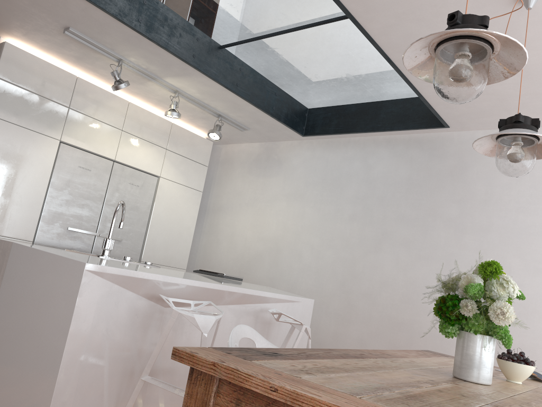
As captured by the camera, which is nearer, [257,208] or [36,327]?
[36,327]

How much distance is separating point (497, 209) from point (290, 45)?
2.09m

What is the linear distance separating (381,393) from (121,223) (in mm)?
2585

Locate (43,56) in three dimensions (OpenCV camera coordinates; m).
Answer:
(-2.00, -1.29, 4.13)

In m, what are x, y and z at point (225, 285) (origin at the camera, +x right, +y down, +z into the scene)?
(-0.30, 0.55, 3.12)

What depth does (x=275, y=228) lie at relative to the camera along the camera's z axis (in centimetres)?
504

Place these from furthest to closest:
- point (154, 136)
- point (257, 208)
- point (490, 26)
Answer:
point (257, 208) → point (154, 136) → point (490, 26)

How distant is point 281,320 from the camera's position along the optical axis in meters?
3.21

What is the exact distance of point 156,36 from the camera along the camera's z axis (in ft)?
11.3

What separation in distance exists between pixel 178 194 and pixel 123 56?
1784 mm

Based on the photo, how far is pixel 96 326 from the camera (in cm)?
243

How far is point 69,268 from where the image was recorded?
2.37 meters

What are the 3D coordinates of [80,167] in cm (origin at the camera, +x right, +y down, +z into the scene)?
(-176, -33, 434)

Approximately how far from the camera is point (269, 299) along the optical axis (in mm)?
3506

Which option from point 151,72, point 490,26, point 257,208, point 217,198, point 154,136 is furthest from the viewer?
point 217,198

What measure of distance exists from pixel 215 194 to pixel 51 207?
6.68ft

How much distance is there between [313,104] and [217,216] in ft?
5.82

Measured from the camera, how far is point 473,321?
165cm

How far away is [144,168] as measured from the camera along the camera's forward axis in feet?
16.0

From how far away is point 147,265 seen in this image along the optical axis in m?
3.22

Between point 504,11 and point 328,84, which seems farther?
point 328,84

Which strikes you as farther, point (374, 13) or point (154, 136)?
point (154, 136)

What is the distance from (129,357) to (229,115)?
2.77m
